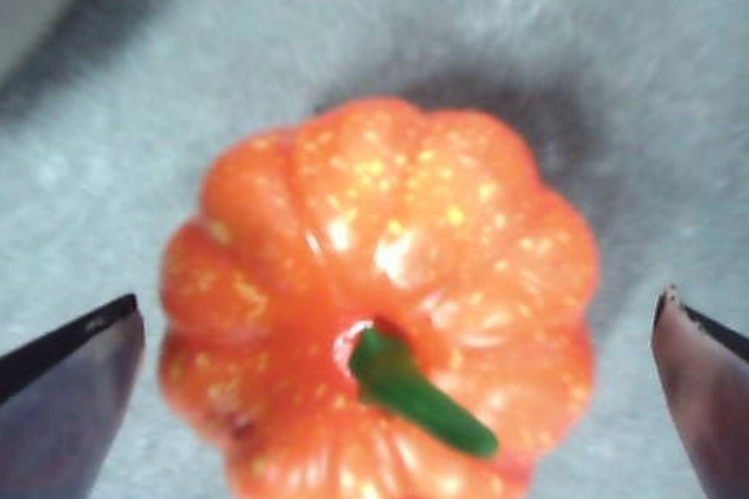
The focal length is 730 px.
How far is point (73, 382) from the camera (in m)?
0.10
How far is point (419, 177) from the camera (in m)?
0.12
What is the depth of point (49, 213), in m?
0.18
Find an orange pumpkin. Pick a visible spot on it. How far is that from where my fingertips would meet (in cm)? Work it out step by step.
Where the fingertips would meet: pixel (400, 314), depth ≈ 13.4 cm
Orange pumpkin: pixel (379, 277), depth ≈ 11.6 cm
Ahead = object depth - fingertip depth = 11.6 - 13.4 = -1.8 cm
Right of the fingertips ≈ -0.3 cm
Down from the fingertips ≈ -0.9 cm
Straight-line distance = sqrt(ahead^2 + right^2 + down^2) = sqrt((-1.8)^2 + (-0.3)^2 + (-0.9)^2) = 2.0 cm
